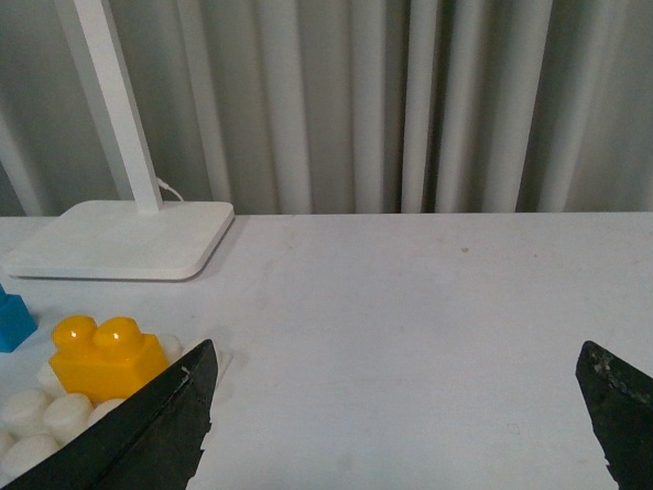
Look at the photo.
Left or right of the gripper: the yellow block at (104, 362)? left
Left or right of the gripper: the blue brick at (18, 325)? left
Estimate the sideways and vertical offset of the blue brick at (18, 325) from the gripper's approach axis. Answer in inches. 11.3 inches to the left; 6.4 inches down
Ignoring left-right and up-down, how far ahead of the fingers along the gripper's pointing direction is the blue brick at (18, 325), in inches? roughly 8.1 inches
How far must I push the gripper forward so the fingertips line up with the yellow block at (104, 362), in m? roughly 0.119 metres
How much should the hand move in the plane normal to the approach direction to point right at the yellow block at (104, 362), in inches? 6.3 inches to the left; 4.7 inches down
